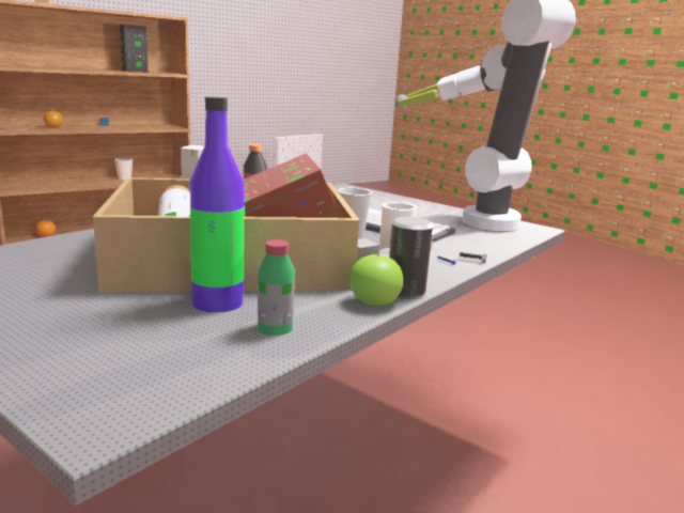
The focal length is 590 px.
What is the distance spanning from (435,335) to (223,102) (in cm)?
161.8

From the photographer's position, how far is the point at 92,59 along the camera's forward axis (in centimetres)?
233.2

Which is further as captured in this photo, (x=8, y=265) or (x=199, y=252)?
(x=8, y=265)

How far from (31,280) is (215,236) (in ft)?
1.119

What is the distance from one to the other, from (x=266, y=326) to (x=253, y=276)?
0.526 ft

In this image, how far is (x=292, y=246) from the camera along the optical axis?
931 millimetres

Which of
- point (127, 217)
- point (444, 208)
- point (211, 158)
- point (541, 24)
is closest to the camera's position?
point (211, 158)

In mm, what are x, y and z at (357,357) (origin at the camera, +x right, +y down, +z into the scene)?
(53, 348, 2032)

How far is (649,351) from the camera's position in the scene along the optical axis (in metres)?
2.215

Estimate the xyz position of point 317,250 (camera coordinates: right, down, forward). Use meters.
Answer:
(-0.038, -0.009, 0.941)

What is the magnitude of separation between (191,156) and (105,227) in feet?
1.084

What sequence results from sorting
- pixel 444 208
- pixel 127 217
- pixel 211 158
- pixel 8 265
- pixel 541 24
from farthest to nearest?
pixel 444 208 → pixel 541 24 → pixel 8 265 → pixel 127 217 → pixel 211 158

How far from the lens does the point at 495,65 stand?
1.435m

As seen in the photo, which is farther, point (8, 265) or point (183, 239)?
point (8, 265)

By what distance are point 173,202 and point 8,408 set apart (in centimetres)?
52.6

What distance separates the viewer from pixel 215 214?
810 mm

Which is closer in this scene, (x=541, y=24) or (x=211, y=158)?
(x=211, y=158)

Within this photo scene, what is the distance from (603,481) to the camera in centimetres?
148.1

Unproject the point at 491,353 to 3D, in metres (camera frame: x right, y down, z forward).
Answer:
(0.537, 0.348, 2.122)

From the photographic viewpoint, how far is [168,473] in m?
1.413

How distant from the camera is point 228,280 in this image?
2.780ft

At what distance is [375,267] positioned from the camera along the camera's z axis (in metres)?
0.880

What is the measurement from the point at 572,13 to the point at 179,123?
5.731 ft
